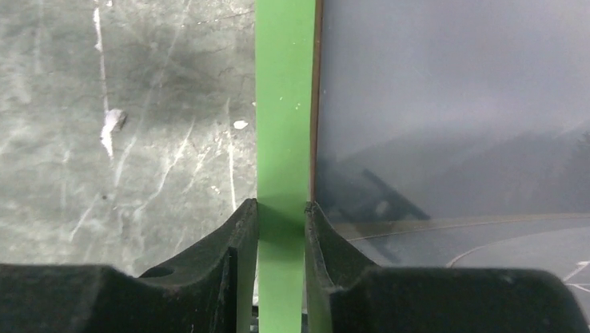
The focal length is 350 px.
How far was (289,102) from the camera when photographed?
130 mm

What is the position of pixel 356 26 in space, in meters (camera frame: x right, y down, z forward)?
(0.032, -0.073, 0.179)

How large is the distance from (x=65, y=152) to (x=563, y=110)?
0.298 m

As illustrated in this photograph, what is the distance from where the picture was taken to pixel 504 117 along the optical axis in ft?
0.612

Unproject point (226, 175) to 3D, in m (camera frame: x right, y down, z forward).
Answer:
(-0.043, 0.006, 0.218)

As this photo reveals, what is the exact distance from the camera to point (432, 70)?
182 millimetres

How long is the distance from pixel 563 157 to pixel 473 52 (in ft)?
0.261

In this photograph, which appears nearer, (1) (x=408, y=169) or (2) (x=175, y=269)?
(2) (x=175, y=269)

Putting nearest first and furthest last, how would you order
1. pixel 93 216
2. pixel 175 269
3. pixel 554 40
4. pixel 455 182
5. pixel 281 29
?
pixel 175 269, pixel 281 29, pixel 554 40, pixel 455 182, pixel 93 216

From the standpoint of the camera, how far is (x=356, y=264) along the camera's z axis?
80 millimetres

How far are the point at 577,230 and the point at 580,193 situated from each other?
0.024 meters

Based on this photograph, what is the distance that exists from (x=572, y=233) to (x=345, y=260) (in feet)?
0.649

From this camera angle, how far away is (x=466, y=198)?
0.673 feet

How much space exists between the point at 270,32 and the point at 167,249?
18.1 centimetres

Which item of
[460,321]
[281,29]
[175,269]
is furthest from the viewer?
[281,29]

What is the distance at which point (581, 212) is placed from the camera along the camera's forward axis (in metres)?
0.200

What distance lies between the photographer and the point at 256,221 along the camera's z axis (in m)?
0.135

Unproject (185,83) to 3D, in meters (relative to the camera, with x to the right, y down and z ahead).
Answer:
(-0.064, -0.048, 0.201)

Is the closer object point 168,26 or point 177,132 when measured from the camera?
point 168,26

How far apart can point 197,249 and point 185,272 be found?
1.8 centimetres

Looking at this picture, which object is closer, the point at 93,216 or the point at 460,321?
the point at 460,321

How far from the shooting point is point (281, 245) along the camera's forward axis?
0.508 feet

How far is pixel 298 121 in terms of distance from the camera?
0.435 feet
